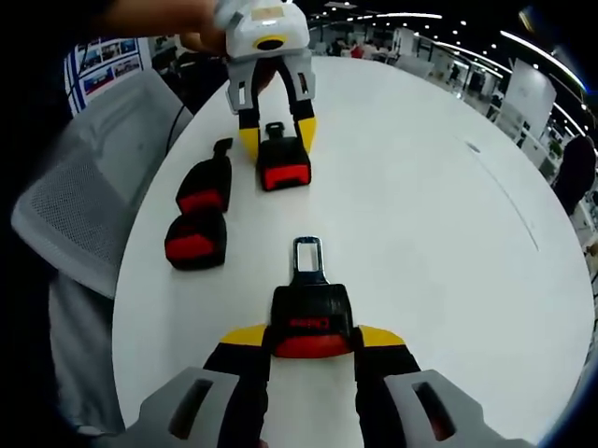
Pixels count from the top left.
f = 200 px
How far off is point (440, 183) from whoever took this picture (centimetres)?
21.6 centimetres from the camera.
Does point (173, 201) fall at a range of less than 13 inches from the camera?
Yes.
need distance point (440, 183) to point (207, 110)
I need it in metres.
Roughly 0.518 metres in a straight line.
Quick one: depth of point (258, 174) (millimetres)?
Roughly 222 millimetres.
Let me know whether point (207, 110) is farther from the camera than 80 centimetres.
No.
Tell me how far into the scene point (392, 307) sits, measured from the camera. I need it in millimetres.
Around 134 millimetres.
